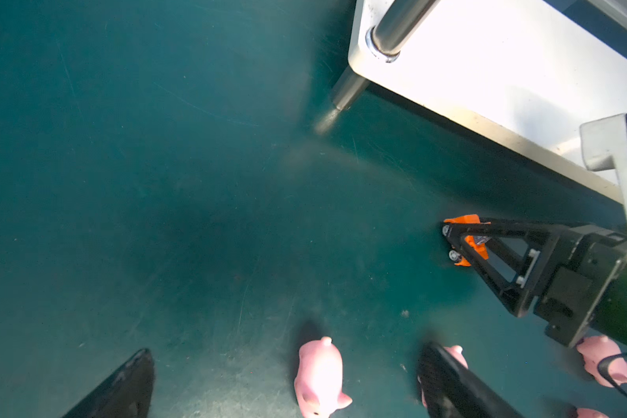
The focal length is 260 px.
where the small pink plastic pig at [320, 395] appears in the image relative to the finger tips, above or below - below
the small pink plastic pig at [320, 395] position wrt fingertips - right: 24 millimeters / down: 88 millimeters / forward: 39 millimeters
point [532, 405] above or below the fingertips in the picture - below
